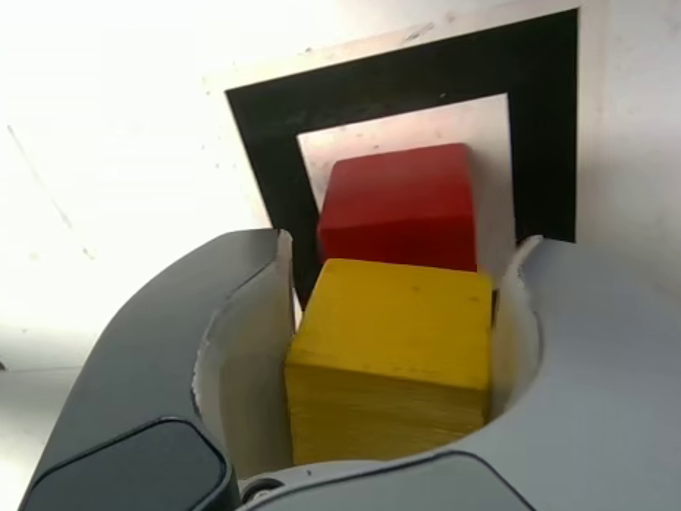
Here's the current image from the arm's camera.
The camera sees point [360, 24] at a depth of 15.9 cm.
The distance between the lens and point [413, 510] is 5.6 cm.
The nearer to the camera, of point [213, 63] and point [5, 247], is point [213, 63].
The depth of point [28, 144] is 19.1 cm.
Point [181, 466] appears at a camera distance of 6.5 cm.
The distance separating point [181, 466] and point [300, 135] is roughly 13.0 cm.
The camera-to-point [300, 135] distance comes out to 17.9 cm.
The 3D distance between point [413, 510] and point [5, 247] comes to 21.9 cm.
